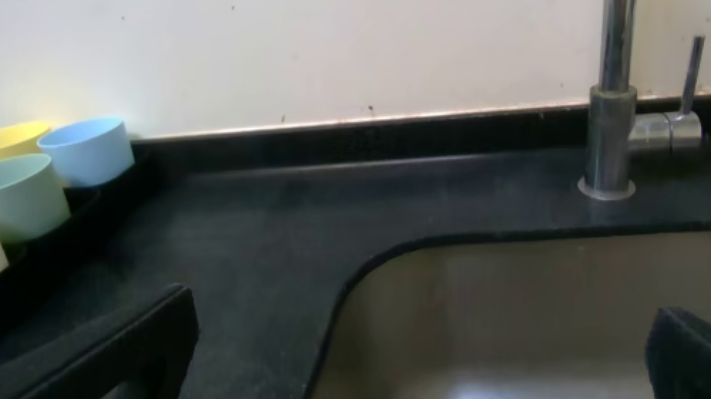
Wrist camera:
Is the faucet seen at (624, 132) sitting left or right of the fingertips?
Right for the faucet seen at (624, 132).

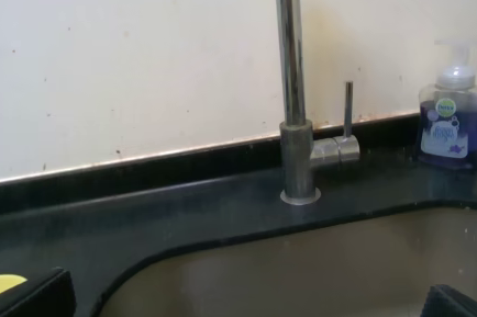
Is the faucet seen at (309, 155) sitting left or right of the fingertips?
Right for the faucet seen at (309, 155).

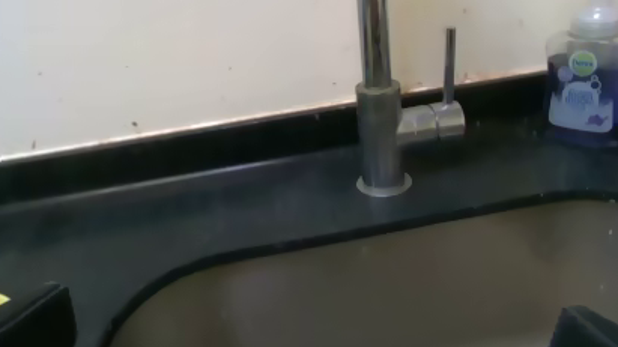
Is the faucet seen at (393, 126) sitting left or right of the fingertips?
Right for the faucet seen at (393, 126).

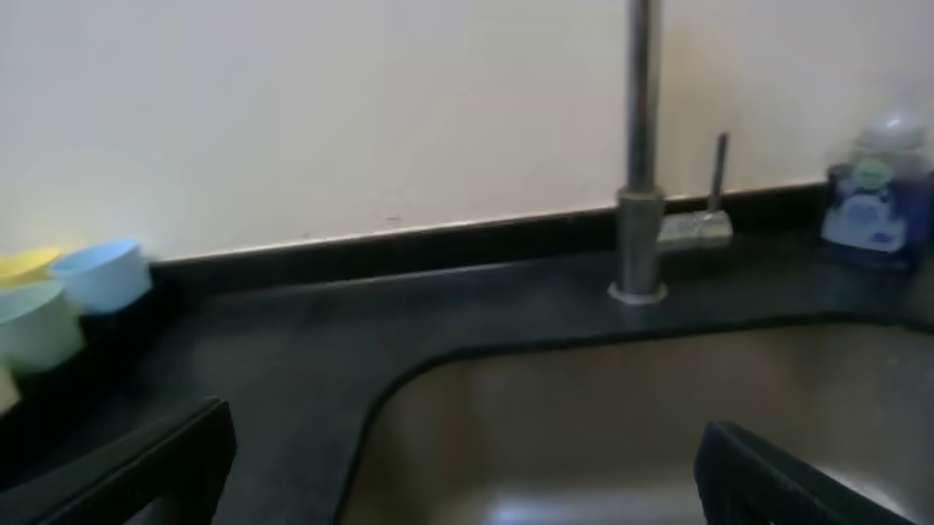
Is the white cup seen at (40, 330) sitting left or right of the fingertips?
Left for the white cup seen at (40, 330).

